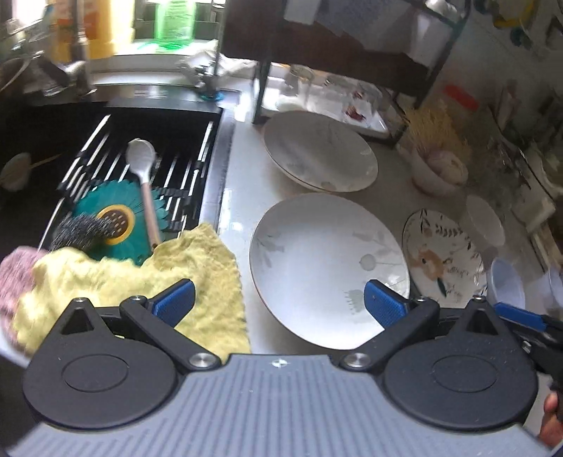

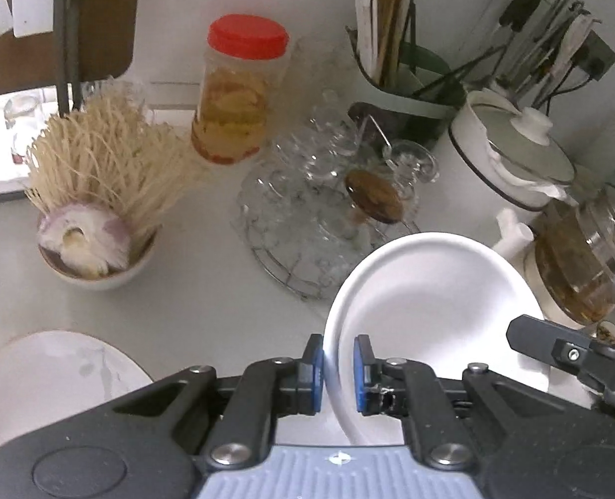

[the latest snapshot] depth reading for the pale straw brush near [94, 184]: 269 mm
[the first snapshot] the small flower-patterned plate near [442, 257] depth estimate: 345 mm
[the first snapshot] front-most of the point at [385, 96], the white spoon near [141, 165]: the white spoon near [141, 165]
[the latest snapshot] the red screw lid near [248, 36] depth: 342 mm
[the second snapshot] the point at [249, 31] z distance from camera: 348 mm
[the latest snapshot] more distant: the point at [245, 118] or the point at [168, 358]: the point at [245, 118]
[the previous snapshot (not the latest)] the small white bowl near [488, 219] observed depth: 408 mm
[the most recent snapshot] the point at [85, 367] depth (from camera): 235 mm
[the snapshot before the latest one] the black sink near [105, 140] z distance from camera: 392 mm
